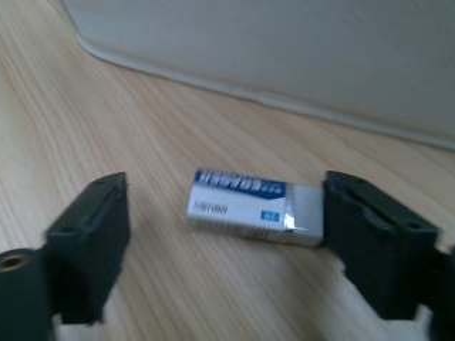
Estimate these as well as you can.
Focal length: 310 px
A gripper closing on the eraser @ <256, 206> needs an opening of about 19 millimetres.
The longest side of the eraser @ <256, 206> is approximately 40 millimetres.
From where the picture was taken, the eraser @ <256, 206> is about 97 millimetres away.
